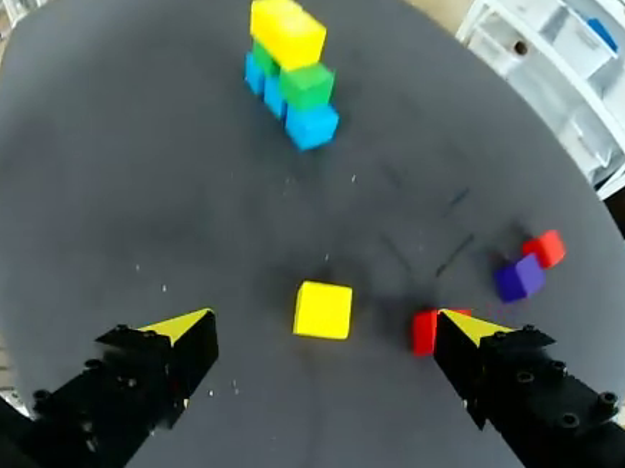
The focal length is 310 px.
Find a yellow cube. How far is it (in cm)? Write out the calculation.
Position in the image: (323, 309)
Edge pixels: (294, 307), (351, 314)
Span in pixels = sqrt((351 - 294)**2 + (314 - 307)**2) = 57 px
True span ~ 3.3 cm
Distance = focal length * true span / span in pixels = 310 * 3.3 / 57 = 17.9 cm
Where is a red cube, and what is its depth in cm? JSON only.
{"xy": [427, 330], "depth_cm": 18.1}
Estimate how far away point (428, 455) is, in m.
0.162
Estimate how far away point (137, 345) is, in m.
0.065
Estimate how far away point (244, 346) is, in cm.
17.5
